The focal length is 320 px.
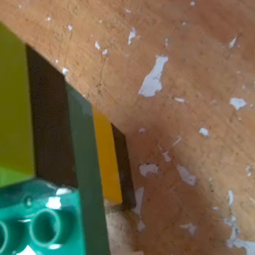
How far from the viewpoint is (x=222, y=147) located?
0.436 ft

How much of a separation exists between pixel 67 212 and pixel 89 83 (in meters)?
0.092

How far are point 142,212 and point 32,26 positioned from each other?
0.384 ft

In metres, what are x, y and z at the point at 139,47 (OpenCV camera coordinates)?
(0.005, -0.035, 0.158)

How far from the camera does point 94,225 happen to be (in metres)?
0.086

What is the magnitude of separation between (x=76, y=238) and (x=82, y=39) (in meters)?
0.115

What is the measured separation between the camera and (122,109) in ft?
0.497

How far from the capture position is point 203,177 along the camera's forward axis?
132mm

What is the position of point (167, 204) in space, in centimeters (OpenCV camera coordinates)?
(1.6, 3.0, 13.3)

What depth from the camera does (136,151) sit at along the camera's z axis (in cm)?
14.4

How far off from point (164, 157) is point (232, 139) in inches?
1.09

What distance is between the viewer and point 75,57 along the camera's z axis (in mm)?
168

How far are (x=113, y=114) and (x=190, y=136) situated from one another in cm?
3.7

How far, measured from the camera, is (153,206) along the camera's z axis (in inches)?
5.29

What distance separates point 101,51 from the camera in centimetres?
16.4

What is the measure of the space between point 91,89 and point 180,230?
0.075 meters

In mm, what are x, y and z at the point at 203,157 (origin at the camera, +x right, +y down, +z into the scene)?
(30, 12, 134)

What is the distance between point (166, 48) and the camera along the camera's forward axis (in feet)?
0.504
